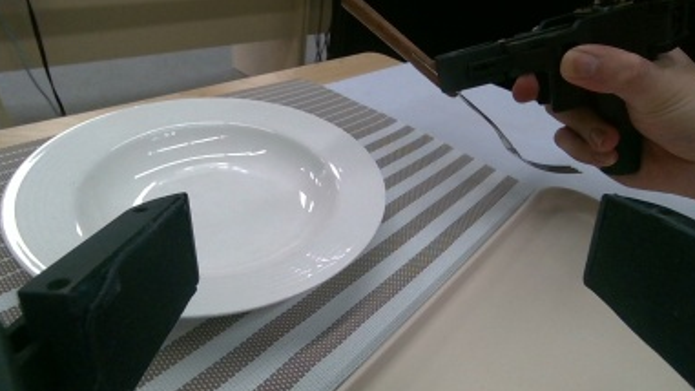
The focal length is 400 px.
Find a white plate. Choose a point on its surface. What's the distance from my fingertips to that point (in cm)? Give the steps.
Where the fingertips would meet: at (384, 223), depth ~ 11.2 cm
White plate: at (280, 178), depth ~ 29.3 cm
Forward = object depth - fingertip depth = 29.3 - 11.2 = 18.1 cm
Right of the fingertips ~ -6.0 cm
Down from the fingertips ~ -2.3 cm
Total distance = sqrt(forward**2 + right**2 + down**2) = sqrt(18.1**2 + (-6.0)**2 + (-2.3)**2) = 19.2 cm
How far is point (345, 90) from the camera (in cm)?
47.0
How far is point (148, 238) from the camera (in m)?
0.07
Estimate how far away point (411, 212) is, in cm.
29.5
